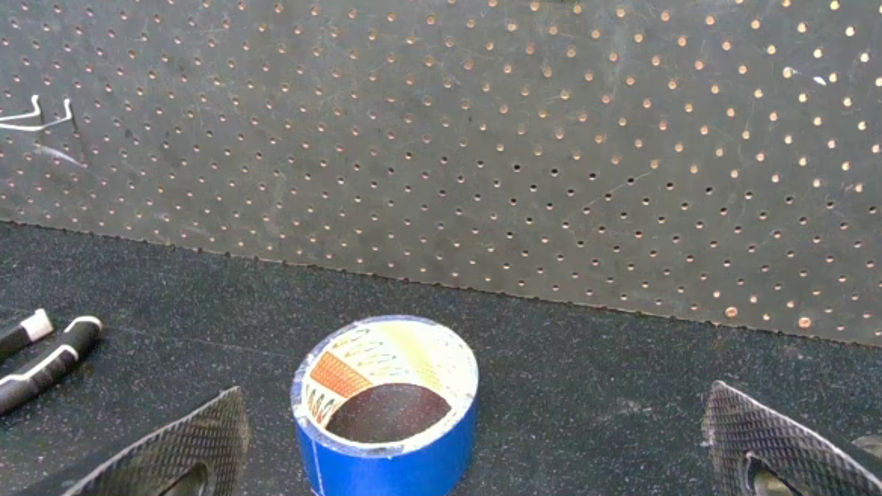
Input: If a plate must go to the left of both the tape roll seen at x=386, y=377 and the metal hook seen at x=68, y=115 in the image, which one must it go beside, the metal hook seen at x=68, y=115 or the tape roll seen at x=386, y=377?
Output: The metal hook.
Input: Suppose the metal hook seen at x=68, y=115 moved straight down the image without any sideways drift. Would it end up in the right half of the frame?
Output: No.
